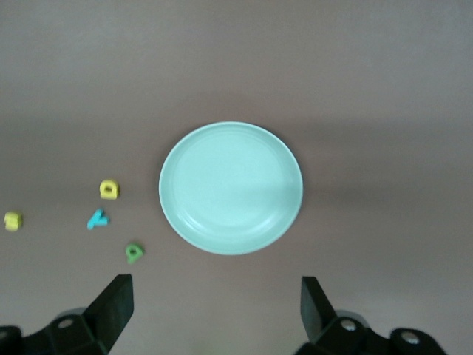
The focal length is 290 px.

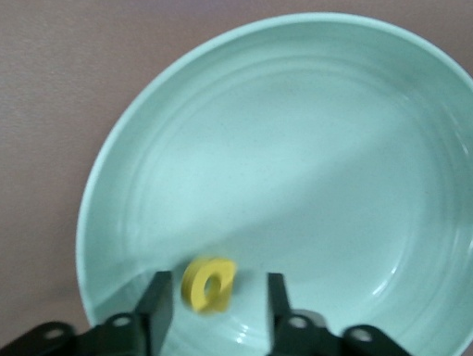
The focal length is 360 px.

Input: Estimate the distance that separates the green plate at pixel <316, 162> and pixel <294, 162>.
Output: 1.1 centimetres
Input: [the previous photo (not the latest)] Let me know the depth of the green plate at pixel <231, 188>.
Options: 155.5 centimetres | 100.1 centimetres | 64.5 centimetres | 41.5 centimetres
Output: 41.5 centimetres
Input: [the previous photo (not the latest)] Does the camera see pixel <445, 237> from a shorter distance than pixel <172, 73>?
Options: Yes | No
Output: No
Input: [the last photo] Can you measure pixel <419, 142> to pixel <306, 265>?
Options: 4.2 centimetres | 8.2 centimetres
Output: 8.2 centimetres
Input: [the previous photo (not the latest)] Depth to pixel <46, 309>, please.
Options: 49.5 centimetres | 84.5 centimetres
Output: 49.5 centimetres
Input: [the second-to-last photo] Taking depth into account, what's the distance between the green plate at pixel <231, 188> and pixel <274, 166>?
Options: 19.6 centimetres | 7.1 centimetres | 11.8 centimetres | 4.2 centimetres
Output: 7.1 centimetres
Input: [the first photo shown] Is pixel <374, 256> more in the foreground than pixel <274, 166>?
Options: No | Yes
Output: No
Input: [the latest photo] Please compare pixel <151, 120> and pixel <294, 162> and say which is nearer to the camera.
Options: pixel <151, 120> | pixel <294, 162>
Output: pixel <151, 120>
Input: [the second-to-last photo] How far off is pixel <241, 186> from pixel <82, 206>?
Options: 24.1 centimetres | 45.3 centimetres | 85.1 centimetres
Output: 24.1 centimetres
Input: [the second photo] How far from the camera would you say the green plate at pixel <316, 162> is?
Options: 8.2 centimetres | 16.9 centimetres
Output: 16.9 centimetres
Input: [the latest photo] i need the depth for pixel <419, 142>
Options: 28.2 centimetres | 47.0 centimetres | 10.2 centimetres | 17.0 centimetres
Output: 17.0 centimetres
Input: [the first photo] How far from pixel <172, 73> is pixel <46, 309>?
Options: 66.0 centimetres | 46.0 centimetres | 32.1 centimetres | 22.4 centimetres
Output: 46.0 centimetres
